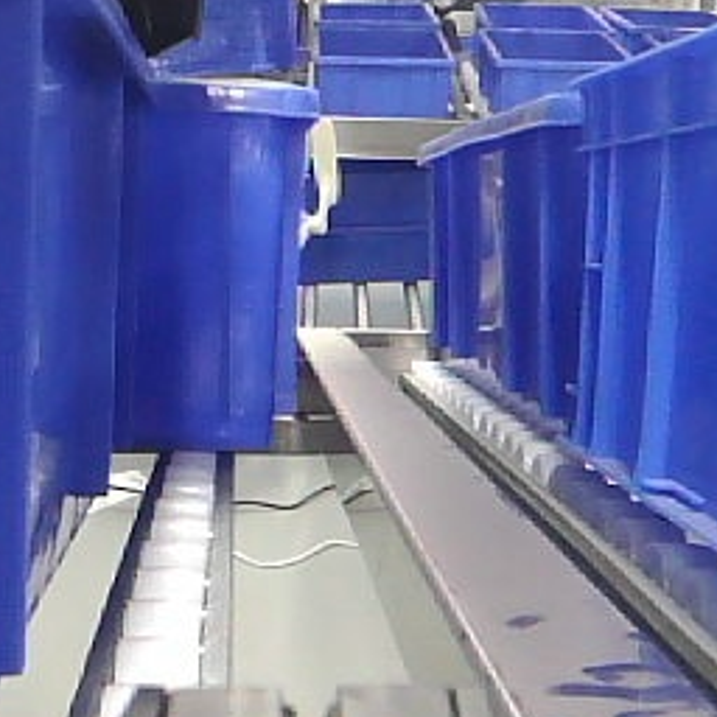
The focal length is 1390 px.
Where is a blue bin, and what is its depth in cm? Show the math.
Pixel: (217, 149)
Opposite edges: (206, 449), (224, 86)
Size in the image = sqrt((224 - 206)^2 + (449 - 86)^2) = 363 px
Physical size: about 17.5 cm
Distance from the camera = focal length * physical size / size in the image = 1390 * 17.5 / 363 = 67.0 cm
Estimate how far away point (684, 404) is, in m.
0.484
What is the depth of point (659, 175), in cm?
49.9
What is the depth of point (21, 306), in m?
0.301
